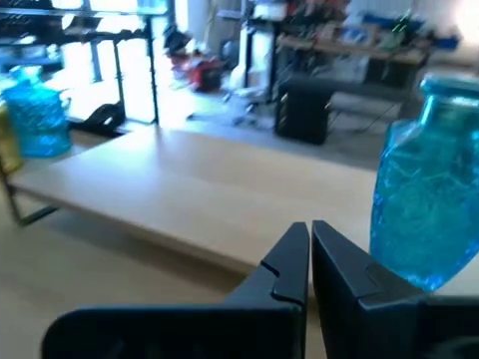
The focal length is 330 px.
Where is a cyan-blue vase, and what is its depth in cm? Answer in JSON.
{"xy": [34, 103], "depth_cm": 41.6}
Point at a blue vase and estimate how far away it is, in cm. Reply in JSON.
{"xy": [448, 183], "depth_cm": 16.8}
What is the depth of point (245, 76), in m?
4.121
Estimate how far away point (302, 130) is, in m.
3.136
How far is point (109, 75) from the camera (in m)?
3.434
